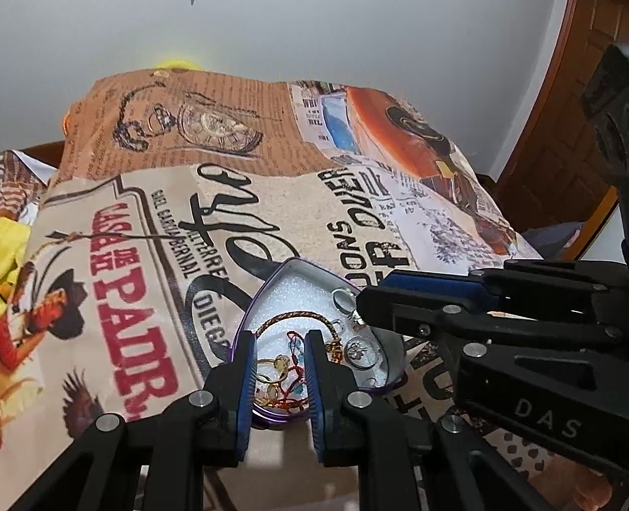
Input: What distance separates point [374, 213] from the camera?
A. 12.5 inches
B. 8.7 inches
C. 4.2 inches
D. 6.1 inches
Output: A.
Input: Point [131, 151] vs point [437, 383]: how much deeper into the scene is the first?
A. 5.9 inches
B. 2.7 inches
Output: A.
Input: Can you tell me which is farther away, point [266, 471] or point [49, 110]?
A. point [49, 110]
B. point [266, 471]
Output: A.
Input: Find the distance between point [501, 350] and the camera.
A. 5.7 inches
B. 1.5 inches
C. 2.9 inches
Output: C.
